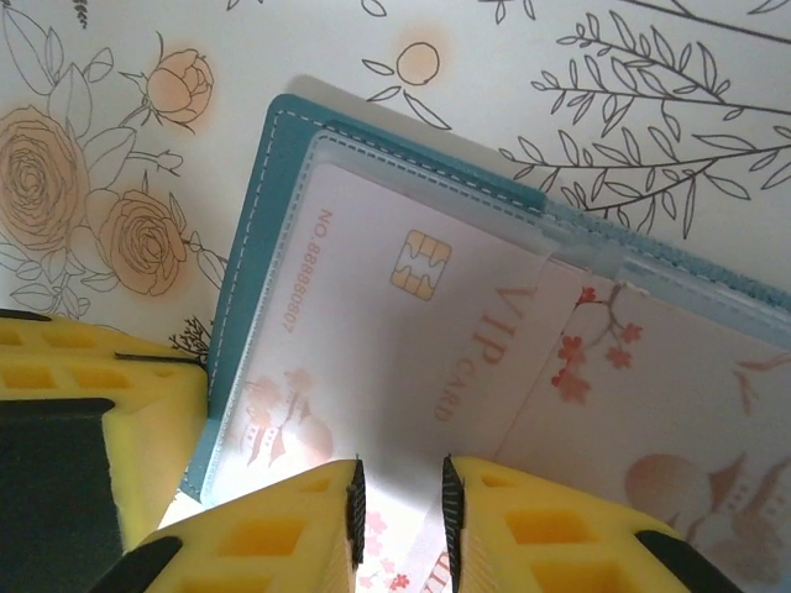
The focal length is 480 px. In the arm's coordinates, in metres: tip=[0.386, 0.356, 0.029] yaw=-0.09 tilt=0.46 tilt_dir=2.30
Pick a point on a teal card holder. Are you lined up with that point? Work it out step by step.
Teal card holder: at (242, 290)
Going straight down, the gripper lands at: (415, 465)
Gap right in the image ≈ -0.041 m
Gap up in the image ≈ 0.034 m
Image right, in the arm's axes = (cos(yaw), sin(yaw)) = (cos(-0.09), sin(-0.09)) = (0.996, -0.090)
Image up, in the arm's axes = (-sin(yaw), cos(yaw)) = (0.090, 0.996)
Move = gap right × image right + gap up × image up = -0.041 × (0.996, -0.090) + 0.034 × (0.090, 0.996) = (-0.038, 0.038) m
New position = tip + move = (0.386, 0.356) + (-0.038, 0.038) = (0.348, 0.394) m
Length of the move = √((-0.038)² + 0.038²) = 0.054 m
Lined up (within 0.02 m)? 0.054 ≥ 0.02, so no
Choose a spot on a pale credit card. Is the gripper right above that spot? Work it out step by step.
Pale credit card: at (408, 334)
Going straight down, the gripper lands at: (415, 465)
Gap right in the image ≈ 0.000 m
Gap up in the image ≈ 0.027 m
Image right, in the arm's axes = (cos(yaw), sin(yaw)) = (cos(-0.09), sin(-0.09)) = (0.996, -0.090)
Image up, in the arm's axes = (-sin(yaw), cos(yaw)) = (0.090, 0.996)
Move = gap right × image right + gap up × image up = 0.000 × (0.996, -0.090) + 0.027 × (0.090, 0.996) = (0.002, 0.027) m
New position = tip + move = (0.386, 0.356) + (0.002, 0.027) = (0.388, 0.383) m
Length of the move = √(0.002² + 0.027²) = 0.027 m
Lined up (within 0.02 m)? 0.027 ≥ 0.02, so no
